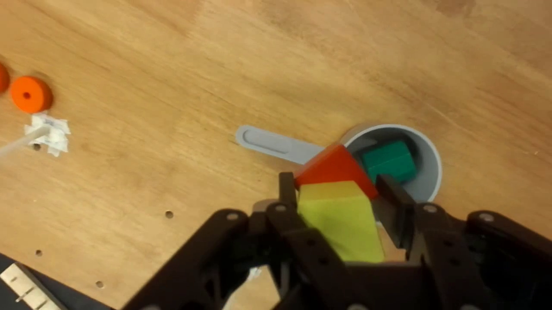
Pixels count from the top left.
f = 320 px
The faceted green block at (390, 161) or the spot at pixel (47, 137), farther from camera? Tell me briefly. The spot at pixel (47, 137) sits farther back.
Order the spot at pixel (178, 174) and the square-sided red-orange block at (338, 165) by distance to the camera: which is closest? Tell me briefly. The square-sided red-orange block at (338, 165) is closer to the camera.
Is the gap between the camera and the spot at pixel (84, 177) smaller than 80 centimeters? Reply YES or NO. YES
